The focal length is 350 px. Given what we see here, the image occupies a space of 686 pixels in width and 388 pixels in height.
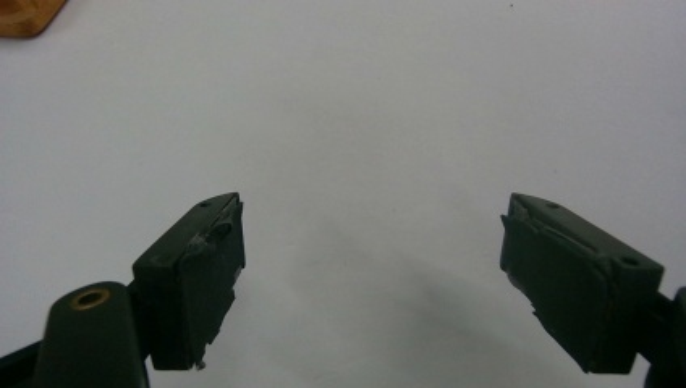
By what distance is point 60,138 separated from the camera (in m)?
0.151

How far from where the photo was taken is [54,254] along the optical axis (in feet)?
0.418

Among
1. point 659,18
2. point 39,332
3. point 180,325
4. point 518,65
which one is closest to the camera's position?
point 180,325

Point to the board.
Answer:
[25,16]

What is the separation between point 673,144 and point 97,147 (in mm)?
257

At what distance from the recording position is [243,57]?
0.177 m

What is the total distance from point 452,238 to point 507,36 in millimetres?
128

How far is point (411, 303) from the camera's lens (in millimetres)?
123

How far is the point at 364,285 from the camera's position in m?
0.125

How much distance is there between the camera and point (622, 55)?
18.8cm

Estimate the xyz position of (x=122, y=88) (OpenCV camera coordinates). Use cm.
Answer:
(-10.5, -5.1, 16.6)

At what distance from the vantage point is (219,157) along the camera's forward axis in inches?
5.84

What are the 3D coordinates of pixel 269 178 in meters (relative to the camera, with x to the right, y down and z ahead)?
(-0.030, -0.007, 0.144)

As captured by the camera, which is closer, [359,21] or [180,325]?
[180,325]

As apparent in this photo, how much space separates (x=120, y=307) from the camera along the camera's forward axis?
0.196 feet

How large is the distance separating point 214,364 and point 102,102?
5.12 inches

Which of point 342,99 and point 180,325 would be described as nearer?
point 180,325

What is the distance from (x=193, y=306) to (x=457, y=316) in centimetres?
8.9
